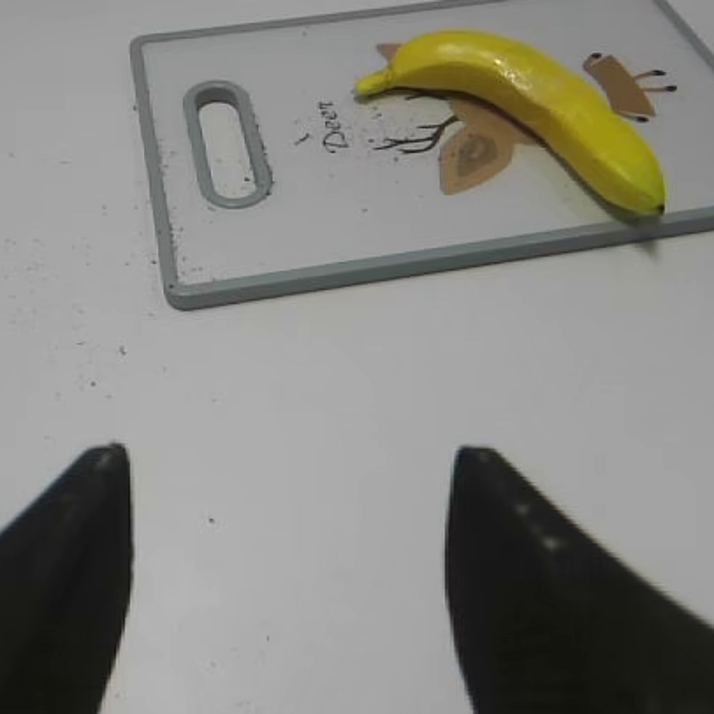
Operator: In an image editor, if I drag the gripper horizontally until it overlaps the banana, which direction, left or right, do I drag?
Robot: right
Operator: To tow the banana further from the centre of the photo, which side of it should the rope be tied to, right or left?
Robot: right
